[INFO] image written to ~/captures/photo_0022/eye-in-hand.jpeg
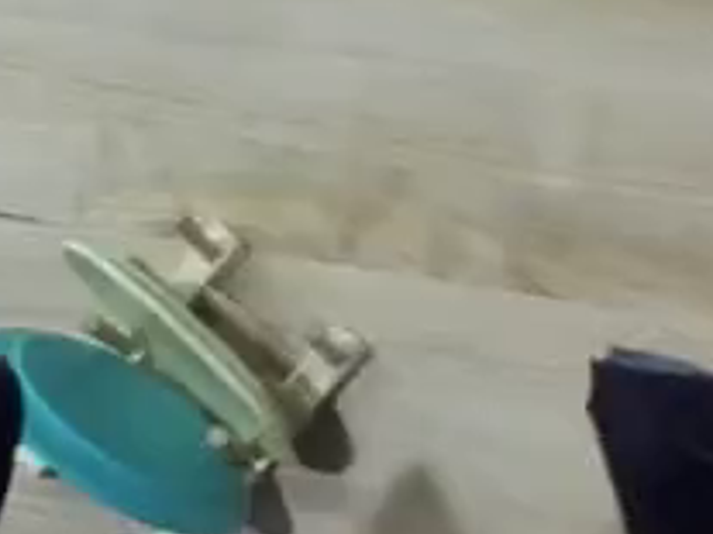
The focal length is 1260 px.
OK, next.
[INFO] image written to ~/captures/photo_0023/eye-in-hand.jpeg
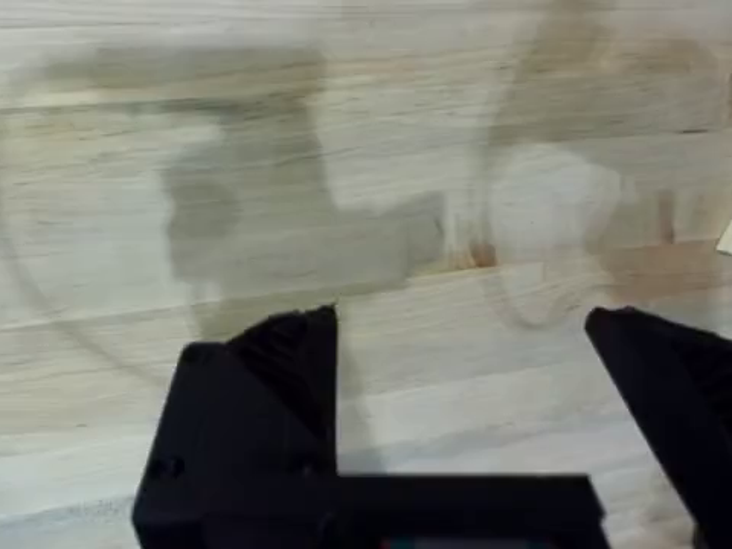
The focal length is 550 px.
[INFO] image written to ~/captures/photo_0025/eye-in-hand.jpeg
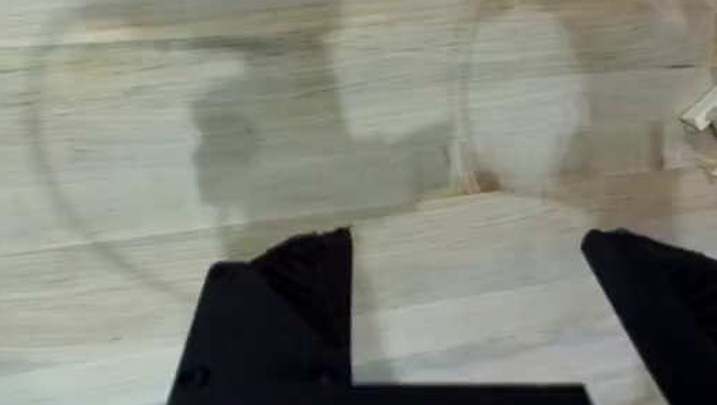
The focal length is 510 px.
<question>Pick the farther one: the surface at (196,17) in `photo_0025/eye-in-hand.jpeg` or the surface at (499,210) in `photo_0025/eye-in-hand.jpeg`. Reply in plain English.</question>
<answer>The surface at (499,210) in `photo_0025/eye-in-hand.jpeg` is deeper.</answer>
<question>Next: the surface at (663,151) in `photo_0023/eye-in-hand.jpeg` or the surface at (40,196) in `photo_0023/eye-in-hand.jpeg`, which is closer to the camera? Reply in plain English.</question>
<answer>The surface at (40,196) in `photo_0023/eye-in-hand.jpeg` is nearer.</answer>
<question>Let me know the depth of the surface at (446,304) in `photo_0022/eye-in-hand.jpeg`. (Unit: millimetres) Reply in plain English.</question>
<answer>Approximately 515 mm.</answer>
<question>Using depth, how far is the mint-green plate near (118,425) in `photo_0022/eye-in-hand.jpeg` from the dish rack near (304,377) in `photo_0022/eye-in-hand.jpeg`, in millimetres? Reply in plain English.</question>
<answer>Approximately 93 mm.</answer>
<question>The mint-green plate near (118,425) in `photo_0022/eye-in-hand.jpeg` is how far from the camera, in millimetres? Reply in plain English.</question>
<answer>I'd say 430 mm.</answer>
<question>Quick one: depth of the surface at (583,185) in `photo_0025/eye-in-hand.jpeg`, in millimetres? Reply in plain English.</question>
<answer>Roughly 455 mm from the viewpoint.</answer>
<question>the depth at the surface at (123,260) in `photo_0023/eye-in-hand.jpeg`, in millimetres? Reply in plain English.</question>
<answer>Around 366 mm.</answer>
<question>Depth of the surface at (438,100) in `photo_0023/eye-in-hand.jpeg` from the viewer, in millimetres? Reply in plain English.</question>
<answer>It's about 401 mm away.</answer>
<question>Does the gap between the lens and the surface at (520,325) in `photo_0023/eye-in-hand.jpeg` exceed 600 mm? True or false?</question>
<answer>False</answer>
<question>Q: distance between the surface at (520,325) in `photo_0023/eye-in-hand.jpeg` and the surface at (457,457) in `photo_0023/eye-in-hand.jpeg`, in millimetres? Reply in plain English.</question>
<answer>That's roughly 123 mm.</answer>
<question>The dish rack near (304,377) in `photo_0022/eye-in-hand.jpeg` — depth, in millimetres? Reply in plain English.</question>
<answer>Roughly 500 mm.</answer>
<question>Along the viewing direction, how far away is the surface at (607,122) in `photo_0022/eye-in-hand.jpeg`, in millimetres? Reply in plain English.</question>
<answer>About 527 mm from the camera.</answer>
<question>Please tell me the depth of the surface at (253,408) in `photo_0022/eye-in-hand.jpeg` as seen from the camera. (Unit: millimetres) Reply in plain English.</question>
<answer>The depth is 413 mm.</answer>
